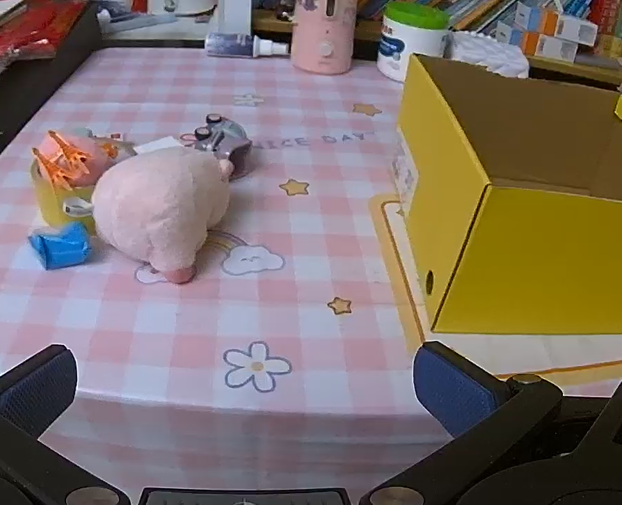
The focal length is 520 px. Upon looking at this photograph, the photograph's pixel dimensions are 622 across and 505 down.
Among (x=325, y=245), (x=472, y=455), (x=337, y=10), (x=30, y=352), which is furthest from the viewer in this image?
(x=337, y=10)

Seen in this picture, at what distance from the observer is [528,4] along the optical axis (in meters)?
0.76

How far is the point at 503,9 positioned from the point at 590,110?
414mm

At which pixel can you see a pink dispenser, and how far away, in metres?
(323,10), 0.611 metres

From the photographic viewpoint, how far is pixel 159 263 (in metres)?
0.33

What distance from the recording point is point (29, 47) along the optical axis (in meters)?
0.53

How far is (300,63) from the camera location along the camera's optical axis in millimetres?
670

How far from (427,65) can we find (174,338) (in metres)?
0.31

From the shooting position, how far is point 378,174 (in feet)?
1.58

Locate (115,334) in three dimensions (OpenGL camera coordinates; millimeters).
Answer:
(-120, -52, -303)

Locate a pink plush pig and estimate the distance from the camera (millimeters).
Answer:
(169, 208), 312 millimeters

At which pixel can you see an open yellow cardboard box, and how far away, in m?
(556, 250), 0.292 m

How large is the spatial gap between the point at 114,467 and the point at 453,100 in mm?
404

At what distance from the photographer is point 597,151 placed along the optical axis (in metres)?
0.48

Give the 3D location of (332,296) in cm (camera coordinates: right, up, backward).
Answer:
(1.5, -3.0, -35.4)

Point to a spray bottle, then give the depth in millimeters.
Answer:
[245,46], 677 millimeters

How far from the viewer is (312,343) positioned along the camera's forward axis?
320mm

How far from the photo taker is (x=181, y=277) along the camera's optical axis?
0.34 meters

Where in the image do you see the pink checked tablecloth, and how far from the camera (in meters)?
[133, 318], 0.315 meters

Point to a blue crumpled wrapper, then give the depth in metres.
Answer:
(62,250), 0.333 metres

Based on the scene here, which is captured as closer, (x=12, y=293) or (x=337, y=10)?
(x=12, y=293)

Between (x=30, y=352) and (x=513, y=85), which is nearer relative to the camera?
(x=30, y=352)

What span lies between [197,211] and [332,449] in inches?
6.83
